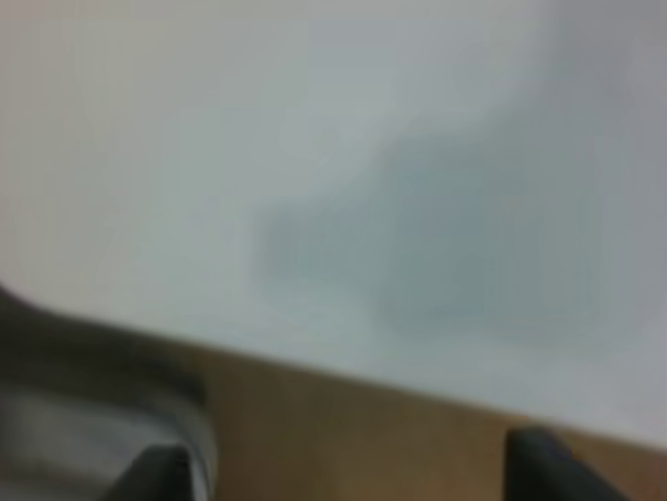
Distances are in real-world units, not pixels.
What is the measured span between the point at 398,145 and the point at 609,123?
0.071 meters

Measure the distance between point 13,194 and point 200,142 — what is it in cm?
6.3

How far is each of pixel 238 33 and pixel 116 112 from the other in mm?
47

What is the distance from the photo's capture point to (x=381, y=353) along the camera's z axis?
0.286m

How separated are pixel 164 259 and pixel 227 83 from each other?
62mm

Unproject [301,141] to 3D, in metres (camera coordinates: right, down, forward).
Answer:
(-0.010, -0.036, 0.277)

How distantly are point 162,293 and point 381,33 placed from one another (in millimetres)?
112

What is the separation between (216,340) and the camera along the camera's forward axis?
0.929 ft

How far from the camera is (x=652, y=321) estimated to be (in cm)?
29.2

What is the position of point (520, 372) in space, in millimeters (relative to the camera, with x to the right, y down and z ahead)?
(64, 42, 291)

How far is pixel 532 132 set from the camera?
282 mm

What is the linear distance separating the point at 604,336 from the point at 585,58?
0.307 feet

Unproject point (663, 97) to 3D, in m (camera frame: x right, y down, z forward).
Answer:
(0.109, -0.051, 0.284)

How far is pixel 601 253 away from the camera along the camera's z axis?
0.945 ft

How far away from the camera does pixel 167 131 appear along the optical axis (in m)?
0.274

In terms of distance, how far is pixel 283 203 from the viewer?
0.279m

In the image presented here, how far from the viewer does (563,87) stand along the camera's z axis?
0.281 meters

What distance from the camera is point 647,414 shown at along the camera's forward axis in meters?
0.296
